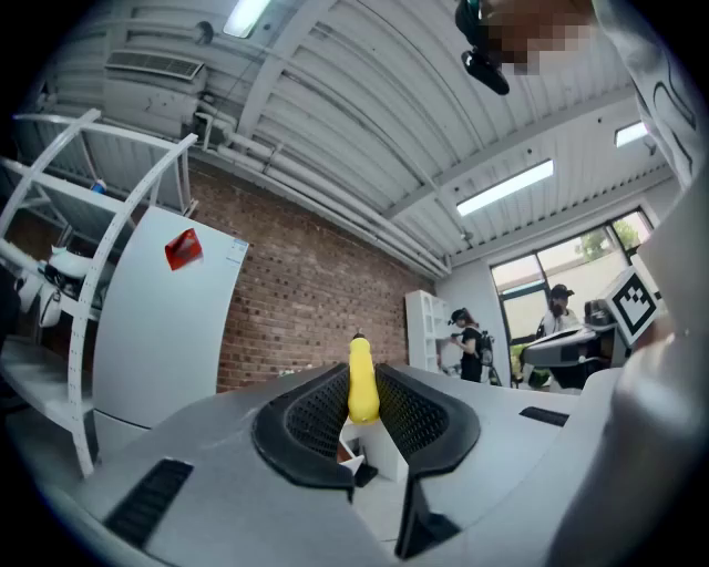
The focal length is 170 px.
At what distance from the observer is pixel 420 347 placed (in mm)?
1968

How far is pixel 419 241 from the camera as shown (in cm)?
269.9

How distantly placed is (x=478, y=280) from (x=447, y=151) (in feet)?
7.461

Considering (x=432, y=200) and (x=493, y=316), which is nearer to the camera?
(x=432, y=200)

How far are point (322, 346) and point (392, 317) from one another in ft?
3.497

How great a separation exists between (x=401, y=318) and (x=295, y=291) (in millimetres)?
1502

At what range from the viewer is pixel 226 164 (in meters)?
1.167

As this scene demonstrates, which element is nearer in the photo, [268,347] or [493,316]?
[268,347]

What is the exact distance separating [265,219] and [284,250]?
351 millimetres

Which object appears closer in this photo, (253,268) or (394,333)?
(253,268)

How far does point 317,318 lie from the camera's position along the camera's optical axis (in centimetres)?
147.2

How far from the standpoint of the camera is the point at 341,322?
5.341ft

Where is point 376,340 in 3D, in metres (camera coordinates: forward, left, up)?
(1.855, -0.207, -0.676)

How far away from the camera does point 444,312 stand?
2.574 meters

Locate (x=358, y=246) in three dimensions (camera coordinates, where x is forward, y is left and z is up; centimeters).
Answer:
(212.3, -0.5, 45.4)

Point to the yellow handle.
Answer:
(362, 380)

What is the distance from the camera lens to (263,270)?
4.157 feet

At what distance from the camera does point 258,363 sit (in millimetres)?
1045
